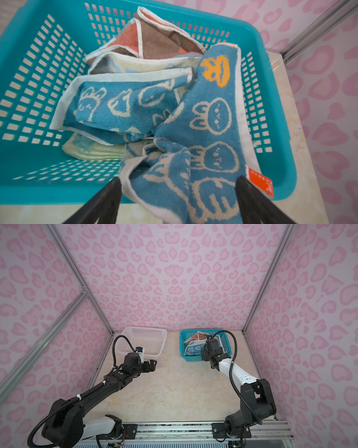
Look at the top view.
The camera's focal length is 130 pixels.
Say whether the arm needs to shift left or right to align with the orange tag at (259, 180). right
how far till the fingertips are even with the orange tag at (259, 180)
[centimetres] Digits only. 2.3
